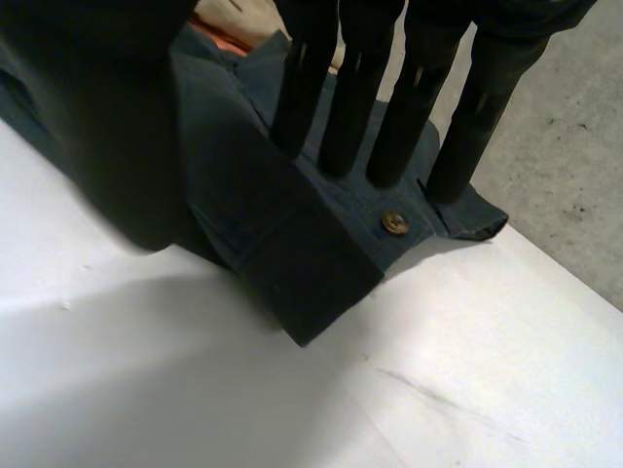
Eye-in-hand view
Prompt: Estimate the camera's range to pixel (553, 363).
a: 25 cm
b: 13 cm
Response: a

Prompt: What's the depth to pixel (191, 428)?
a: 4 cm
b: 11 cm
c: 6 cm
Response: b

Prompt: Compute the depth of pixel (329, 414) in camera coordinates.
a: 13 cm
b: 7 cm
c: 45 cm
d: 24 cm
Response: a

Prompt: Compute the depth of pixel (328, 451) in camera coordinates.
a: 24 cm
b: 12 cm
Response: b

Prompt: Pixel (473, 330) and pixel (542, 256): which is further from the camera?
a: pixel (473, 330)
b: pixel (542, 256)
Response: b

